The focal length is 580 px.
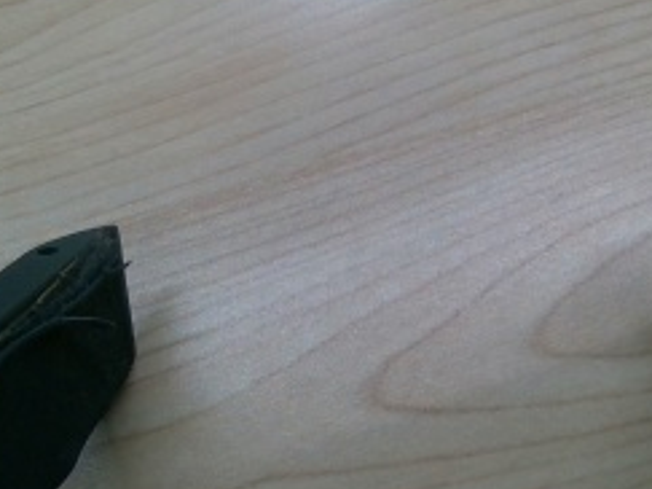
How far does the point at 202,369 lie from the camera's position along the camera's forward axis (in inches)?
3.76

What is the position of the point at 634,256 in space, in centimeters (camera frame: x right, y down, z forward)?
(5.4, 0.2, 9.9)

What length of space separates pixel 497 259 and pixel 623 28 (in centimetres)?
6.2

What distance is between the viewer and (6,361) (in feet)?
0.204

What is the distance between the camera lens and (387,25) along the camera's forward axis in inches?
4.84

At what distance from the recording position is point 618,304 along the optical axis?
0.095 m

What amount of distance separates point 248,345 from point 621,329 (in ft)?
0.202

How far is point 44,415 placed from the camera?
68 millimetres

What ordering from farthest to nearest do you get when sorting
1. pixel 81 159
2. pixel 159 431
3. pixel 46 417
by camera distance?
pixel 81 159 → pixel 159 431 → pixel 46 417

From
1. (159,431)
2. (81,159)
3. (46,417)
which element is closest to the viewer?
(46,417)

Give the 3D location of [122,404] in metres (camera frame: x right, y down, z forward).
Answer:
(-0.032, 0.025, 0.094)

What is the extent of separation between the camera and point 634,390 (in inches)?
3.52

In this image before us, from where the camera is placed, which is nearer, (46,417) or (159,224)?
(46,417)

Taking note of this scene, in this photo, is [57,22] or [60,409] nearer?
[60,409]

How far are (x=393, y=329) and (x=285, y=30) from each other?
68 mm

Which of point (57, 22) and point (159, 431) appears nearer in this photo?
point (159, 431)

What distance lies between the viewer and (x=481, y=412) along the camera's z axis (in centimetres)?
9.0

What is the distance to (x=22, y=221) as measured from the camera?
0.108 metres

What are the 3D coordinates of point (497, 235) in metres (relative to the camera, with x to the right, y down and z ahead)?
(0.031, -0.002, 0.102)

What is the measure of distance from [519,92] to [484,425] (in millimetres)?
65

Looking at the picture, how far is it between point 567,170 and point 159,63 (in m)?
0.085

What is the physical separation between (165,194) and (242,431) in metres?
0.045

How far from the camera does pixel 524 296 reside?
0.318 ft
